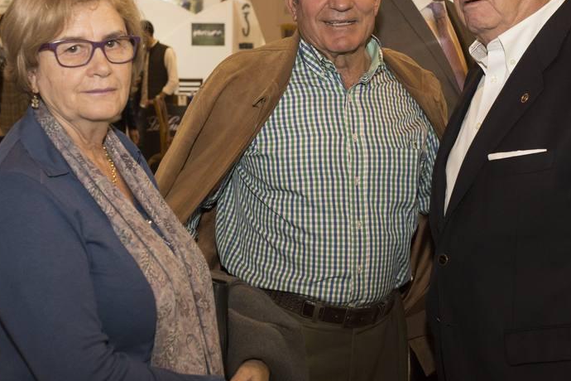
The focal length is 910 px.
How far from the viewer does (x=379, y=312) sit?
7.11ft

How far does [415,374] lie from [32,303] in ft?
5.10

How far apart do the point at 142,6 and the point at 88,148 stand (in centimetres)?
1072

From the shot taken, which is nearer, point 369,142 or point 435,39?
point 369,142

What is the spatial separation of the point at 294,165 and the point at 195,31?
33.7 feet

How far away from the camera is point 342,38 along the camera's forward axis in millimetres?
2095

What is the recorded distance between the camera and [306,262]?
6.76ft

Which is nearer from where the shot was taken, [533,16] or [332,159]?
[533,16]

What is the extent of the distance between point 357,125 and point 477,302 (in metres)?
0.61

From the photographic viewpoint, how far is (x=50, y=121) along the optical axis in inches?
60.5

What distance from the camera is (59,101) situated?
5.10 ft

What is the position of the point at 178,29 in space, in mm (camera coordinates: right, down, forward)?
(-1424, -2143, 12078)

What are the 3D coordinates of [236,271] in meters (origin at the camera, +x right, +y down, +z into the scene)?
(-0.12, 0.19, 2.18)

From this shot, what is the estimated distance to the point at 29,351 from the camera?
1394 millimetres

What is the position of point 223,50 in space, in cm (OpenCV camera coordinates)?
(-83, -187, 1213)

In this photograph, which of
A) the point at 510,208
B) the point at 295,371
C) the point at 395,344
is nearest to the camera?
the point at 510,208

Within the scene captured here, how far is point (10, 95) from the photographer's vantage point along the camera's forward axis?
7.65 meters

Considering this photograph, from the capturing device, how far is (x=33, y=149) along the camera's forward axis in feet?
4.81

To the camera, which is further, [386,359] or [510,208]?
[386,359]

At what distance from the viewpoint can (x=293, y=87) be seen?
2.16 metres

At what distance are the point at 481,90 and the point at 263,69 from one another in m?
0.55

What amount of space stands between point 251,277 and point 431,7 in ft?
3.48

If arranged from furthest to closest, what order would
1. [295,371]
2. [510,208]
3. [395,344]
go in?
[395,344]
[295,371]
[510,208]
